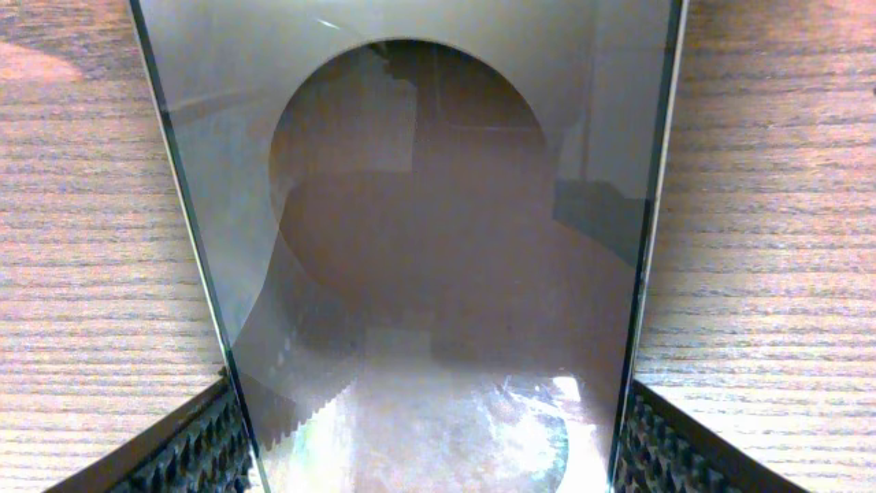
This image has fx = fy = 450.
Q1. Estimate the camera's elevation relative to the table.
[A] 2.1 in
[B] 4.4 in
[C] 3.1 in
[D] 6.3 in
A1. C

